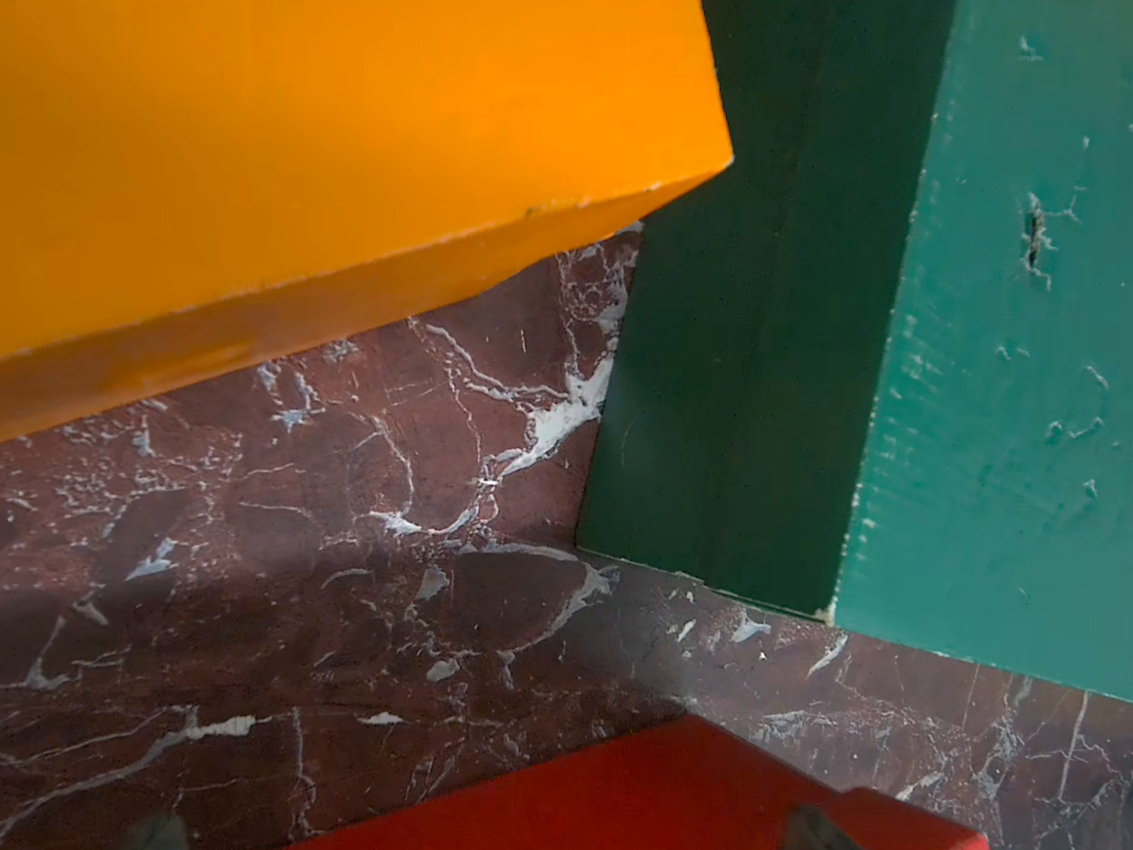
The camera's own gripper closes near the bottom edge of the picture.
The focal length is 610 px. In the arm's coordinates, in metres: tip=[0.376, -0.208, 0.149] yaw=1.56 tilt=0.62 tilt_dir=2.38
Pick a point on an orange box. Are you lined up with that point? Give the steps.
Orange box: at (0, 189)
Spot straight below the gripper: (317, 631)
Offset right in the image ≈ -0.061 m
Offset up in the image ≈ 0.086 m
Image right, in the arm's axes = (cos(yaw), sin(yaw)) = (cos(1.56), sin(1.56)) = (0.011, 1.000)
Image up, in the arm's axes = (-sin(yaw), cos(yaw)) = (-1.000, 0.011)
Move = offset right · image right + offset up · image up = -0.061 · (0.011, 1.000) + 0.086 · (-1.000, 0.011) = (-0.087, -0.060) m
Goal = tip + move = (0.376, -0.208) + (-0.087, -0.060) = (0.289, -0.268) m
Length of the move = √((-0.087)² + (-0.060)²) = 0.106 m
Lined up (within 0.02 m)? 0.106 ≥ 0.02, so no
